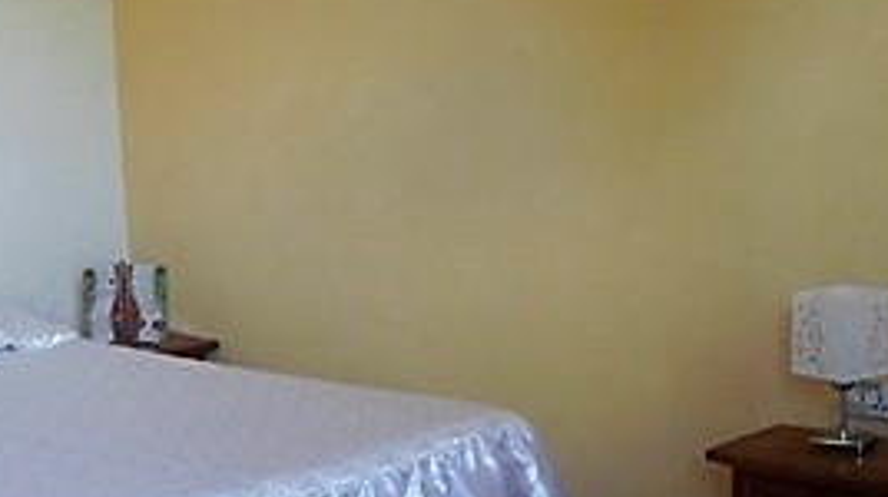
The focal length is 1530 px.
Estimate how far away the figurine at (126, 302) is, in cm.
477.9
